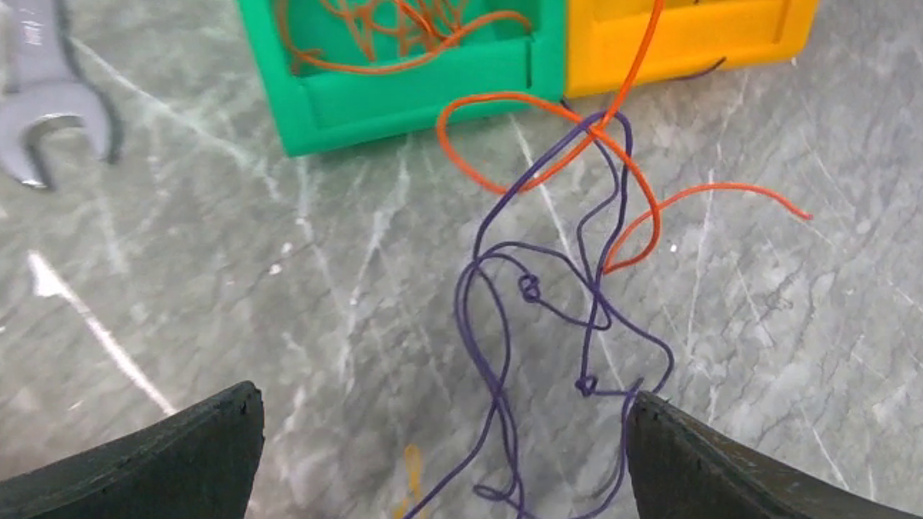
<question>If only the wrench at pixel (49, 95) can move, must it move right to line up with the gripper?</question>
<answer>yes</answer>
<question>Is the yellow bin at pixel (737, 22) to the right of the wrench at pixel (49, 95) or to the left of it, in the image?</question>
<answer>right</answer>
<question>Would a 30 cm advance along the gripper axis leave the fingertips short of the level of the yellow bin at pixel (737, 22)?</question>
<answer>no</answer>
<question>Along the gripper's pointing axis, does a displacement of 39 cm bring the fingertips beyond the plane level with the wrench at pixel (49, 95)?</question>
<answer>yes</answer>
